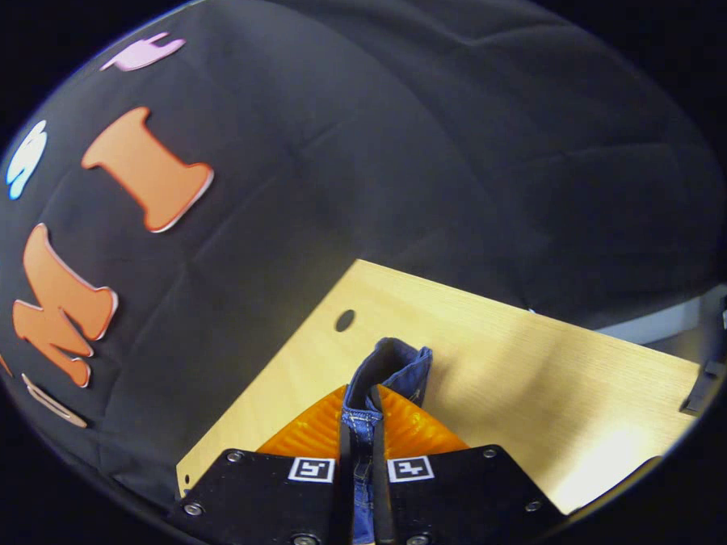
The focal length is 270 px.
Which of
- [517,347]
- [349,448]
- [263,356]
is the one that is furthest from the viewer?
[263,356]

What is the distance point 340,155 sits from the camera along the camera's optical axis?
0.521m

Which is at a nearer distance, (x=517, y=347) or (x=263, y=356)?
(x=517, y=347)

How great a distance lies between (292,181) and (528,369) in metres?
0.540

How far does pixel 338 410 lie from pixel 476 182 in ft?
1.821

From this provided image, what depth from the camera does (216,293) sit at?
47.2cm

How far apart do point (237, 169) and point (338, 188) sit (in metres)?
0.225

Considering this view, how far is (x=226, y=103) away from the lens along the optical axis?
36.6cm

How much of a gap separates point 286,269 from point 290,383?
10.82 inches

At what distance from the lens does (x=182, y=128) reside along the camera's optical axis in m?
0.335

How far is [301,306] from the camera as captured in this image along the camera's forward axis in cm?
58.8

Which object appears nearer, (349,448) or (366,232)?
(349,448)

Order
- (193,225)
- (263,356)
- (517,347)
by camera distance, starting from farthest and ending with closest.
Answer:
(263,356)
(193,225)
(517,347)

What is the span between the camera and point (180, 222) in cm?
39.5

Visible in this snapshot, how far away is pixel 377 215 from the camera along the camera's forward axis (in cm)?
61.0

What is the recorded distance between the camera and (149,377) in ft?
1.347

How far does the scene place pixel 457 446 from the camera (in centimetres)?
7.2

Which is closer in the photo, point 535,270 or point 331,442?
point 331,442

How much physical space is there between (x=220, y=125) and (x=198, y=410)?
0.782m

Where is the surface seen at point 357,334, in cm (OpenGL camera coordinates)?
(-1.0, -12.6, -44.9)

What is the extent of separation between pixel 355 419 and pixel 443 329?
0.892ft

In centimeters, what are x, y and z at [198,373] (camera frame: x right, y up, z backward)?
(-39.3, -27.1, -48.3)

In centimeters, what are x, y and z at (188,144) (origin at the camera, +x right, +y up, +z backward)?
(-33.2, 28.4, -35.5)
